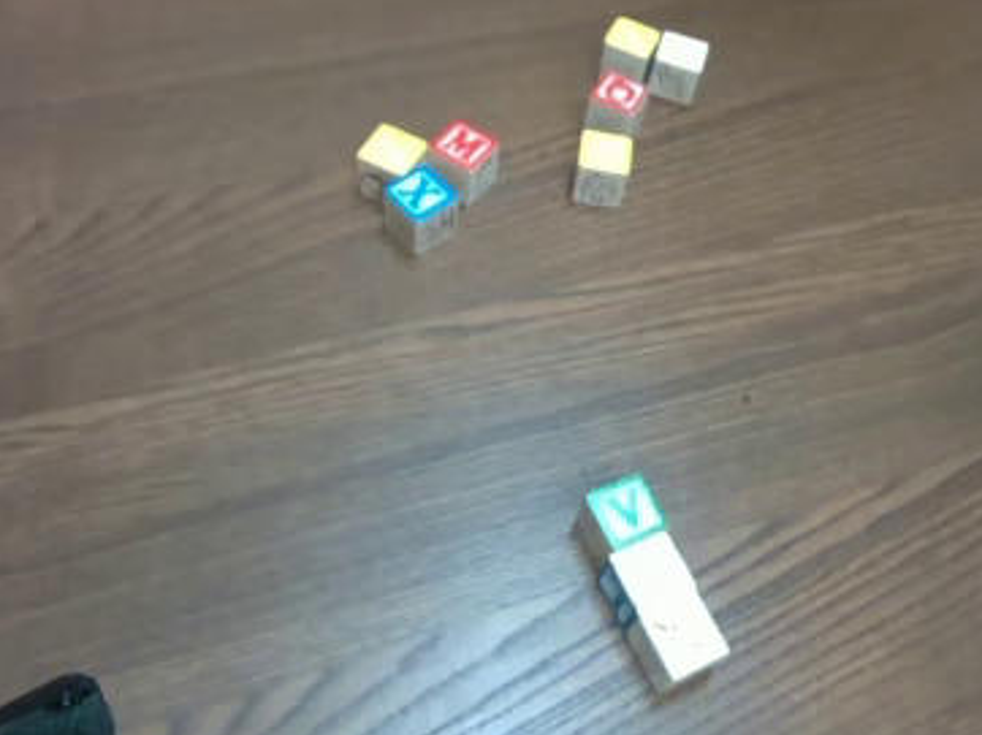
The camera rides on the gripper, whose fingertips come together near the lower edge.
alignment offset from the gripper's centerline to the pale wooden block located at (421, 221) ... left: 7.4 cm, down: 4.2 cm
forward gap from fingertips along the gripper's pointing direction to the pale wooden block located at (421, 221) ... 39.4 cm
